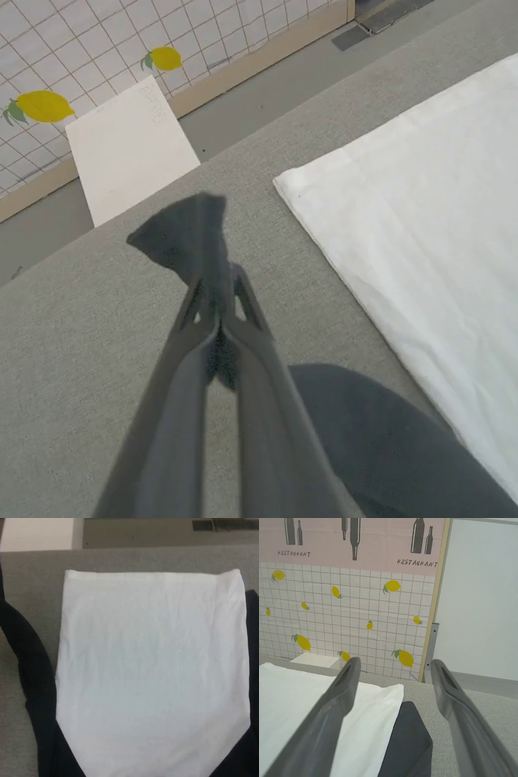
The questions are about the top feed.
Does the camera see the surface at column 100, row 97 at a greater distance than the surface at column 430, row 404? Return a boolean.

True

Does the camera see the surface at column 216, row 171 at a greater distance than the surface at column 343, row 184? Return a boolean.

True

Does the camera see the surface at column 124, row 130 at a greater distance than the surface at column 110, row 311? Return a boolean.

True

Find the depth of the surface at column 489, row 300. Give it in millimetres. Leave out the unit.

247

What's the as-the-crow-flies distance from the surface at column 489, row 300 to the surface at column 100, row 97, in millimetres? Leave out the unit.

743

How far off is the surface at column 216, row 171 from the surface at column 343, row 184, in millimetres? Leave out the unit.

117

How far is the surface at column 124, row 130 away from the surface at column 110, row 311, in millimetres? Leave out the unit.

498

